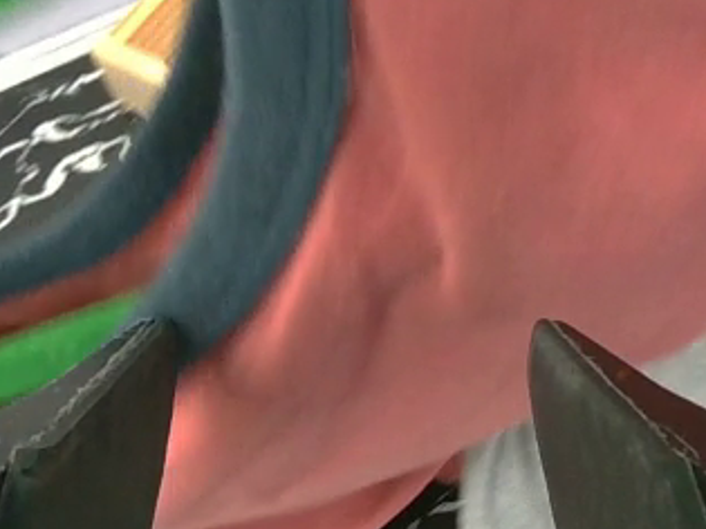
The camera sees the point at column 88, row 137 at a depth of 25 in.
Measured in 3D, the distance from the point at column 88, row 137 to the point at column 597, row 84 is 22 in.
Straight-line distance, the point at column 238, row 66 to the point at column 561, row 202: 2 in.
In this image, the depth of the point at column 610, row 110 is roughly 5 in.
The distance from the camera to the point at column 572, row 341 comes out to 5 in.
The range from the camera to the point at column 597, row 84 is 5 in.
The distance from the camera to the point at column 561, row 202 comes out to 5 in.
